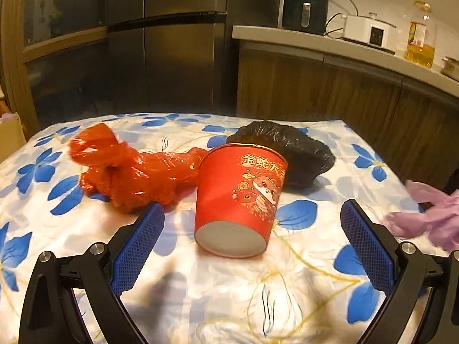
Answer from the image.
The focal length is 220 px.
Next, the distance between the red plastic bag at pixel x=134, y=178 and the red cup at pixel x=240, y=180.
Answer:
3.4 inches
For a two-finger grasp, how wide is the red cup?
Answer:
2.4 inches
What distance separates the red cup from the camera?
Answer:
6.0 inches
